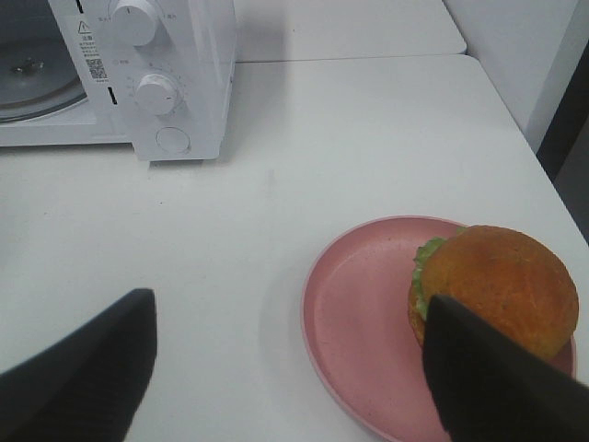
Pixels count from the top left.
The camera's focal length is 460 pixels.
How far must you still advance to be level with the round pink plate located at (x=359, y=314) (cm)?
That'd be 23.2 centimetres.
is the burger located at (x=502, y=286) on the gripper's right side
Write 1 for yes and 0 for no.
1
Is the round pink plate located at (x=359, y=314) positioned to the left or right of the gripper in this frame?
It's right for the round pink plate located at (x=359, y=314).
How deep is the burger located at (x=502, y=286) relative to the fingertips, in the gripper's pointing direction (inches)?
6.2 inches along the approach axis.
